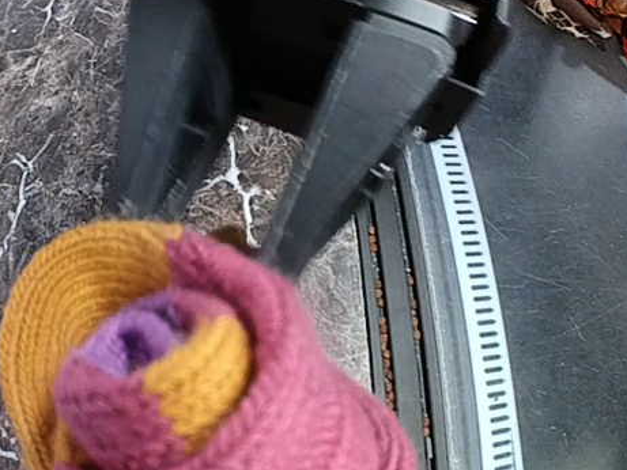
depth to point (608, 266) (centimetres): 43
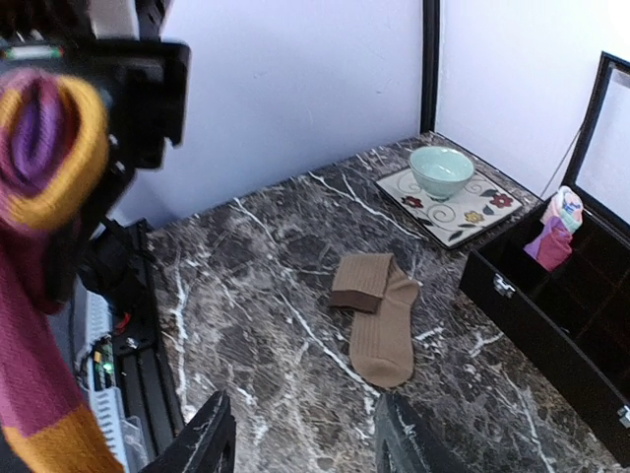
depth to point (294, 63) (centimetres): 59
